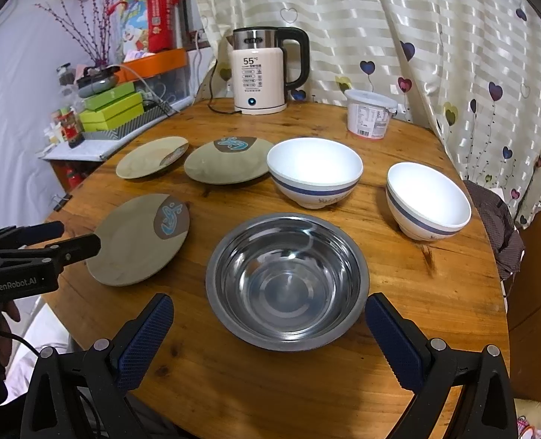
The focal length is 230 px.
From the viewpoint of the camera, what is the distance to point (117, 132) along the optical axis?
52.0cm

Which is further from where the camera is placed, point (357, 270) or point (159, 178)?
point (159, 178)

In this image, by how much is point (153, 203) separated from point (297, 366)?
0.27 metres

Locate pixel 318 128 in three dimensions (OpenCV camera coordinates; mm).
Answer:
(108, -206, 480)

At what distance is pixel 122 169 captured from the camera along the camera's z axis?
36.3 centimetres

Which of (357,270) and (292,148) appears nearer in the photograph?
(357,270)

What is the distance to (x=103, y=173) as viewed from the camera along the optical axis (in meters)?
0.40

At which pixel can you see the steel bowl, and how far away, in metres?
(287, 281), 0.209 metres

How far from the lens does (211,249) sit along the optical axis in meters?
0.24

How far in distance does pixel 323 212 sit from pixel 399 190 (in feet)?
0.32

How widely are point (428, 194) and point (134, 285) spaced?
369 mm

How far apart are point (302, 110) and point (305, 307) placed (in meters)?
0.54

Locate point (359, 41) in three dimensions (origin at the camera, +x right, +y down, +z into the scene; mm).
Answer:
(266, -535, 494)

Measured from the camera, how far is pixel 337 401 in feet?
0.42

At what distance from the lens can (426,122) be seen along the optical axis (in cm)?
54.8

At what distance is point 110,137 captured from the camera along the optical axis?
54.0 centimetres

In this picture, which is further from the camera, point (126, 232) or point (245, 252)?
point (126, 232)

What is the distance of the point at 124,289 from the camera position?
0.20 meters
